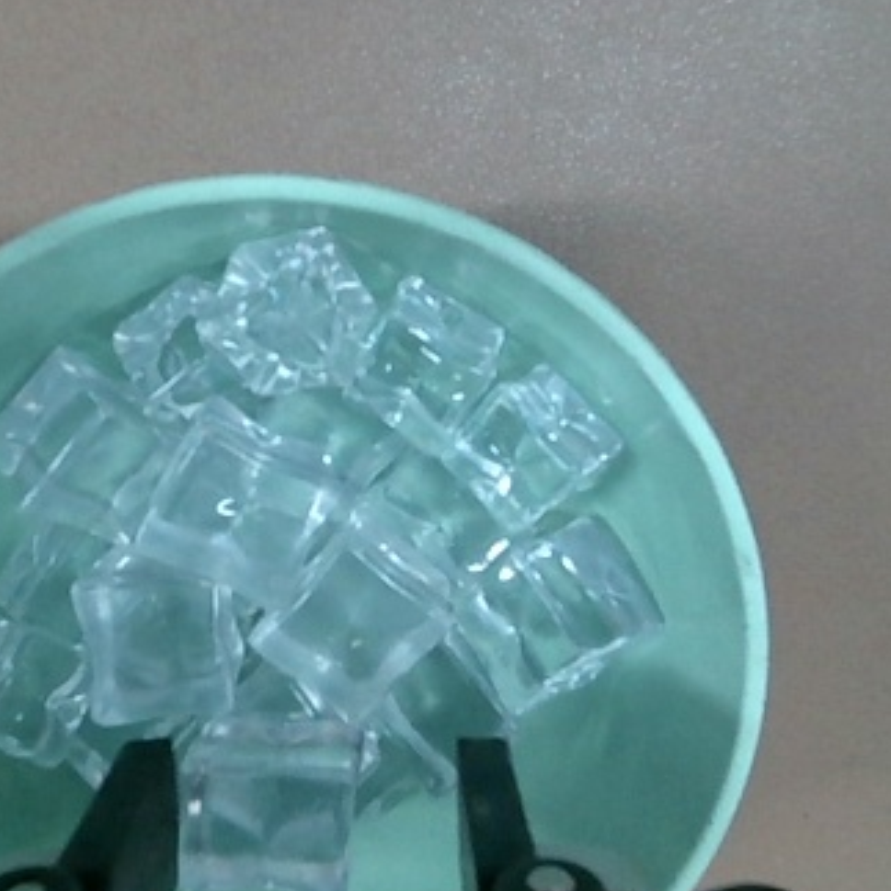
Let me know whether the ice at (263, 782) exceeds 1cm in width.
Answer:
yes
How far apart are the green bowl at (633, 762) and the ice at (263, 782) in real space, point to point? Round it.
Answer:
Approximately 5cm.
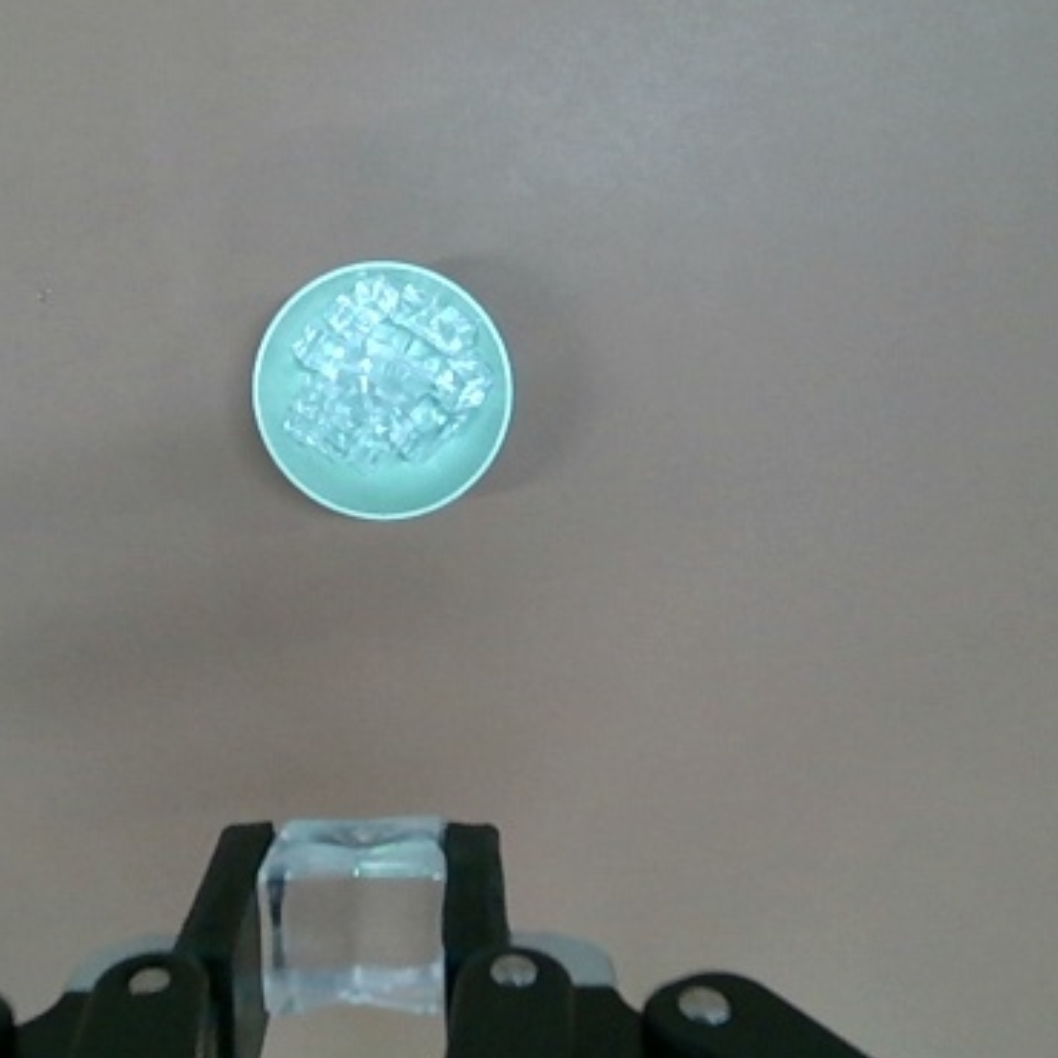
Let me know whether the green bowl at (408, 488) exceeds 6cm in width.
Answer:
yes
